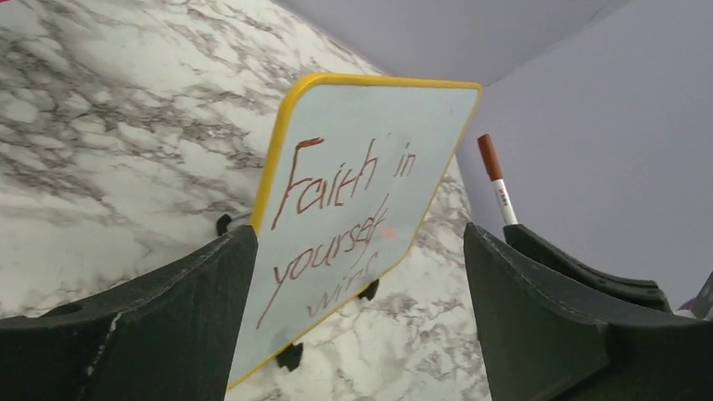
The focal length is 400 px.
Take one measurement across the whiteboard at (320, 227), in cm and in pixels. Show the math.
Actual span ≈ 28.0 cm
Edges: (254, 369), (391, 78)
Apparent span = √((391 - 254)² + (369 - 78)²) = 322 px
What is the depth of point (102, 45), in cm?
40.8
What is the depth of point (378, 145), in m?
0.342
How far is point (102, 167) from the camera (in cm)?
35.9
